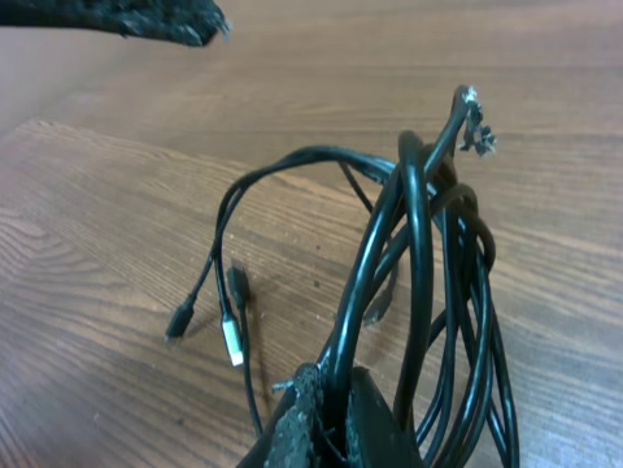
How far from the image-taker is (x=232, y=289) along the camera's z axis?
0.321 m

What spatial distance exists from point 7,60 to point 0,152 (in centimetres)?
18.9

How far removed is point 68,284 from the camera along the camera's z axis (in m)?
0.409

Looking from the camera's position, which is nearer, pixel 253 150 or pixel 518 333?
pixel 518 333

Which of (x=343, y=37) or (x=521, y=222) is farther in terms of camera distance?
(x=343, y=37)

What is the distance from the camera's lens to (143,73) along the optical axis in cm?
81.7

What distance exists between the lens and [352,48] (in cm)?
57.7

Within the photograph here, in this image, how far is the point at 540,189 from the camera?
29.0 centimetres

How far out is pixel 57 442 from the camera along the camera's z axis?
0.937 ft

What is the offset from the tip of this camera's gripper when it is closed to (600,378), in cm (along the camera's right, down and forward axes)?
(13.4, 3.7, 10.0)

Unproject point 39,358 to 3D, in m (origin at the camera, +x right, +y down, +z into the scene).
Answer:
(-0.215, 0.098, 0.350)

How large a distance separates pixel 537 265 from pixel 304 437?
0.769 feet

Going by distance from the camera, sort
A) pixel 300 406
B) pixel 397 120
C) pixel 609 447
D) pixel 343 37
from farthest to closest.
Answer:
pixel 343 37
pixel 397 120
pixel 609 447
pixel 300 406

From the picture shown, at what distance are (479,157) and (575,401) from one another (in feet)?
0.660

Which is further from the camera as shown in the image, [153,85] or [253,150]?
[153,85]

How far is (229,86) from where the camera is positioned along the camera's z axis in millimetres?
626

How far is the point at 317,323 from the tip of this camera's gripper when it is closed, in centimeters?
18.5

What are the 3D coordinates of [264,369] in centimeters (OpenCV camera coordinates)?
(-2.9, 8.5, 26.8)

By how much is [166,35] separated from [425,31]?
0.507 m

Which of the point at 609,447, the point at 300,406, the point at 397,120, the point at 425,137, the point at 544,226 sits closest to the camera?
the point at 300,406

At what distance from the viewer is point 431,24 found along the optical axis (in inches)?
21.71

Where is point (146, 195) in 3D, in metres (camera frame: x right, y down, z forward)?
(-0.181, -0.042, 0.477)

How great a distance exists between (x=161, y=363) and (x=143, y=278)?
9.8 cm

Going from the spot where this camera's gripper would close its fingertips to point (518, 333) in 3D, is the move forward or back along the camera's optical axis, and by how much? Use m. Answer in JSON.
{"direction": "forward", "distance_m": 0.131}

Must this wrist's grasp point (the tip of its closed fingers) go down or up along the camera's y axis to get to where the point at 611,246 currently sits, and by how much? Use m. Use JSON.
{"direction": "up", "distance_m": 0.027}

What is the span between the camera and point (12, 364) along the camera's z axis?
1.168ft

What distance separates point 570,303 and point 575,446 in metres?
0.078
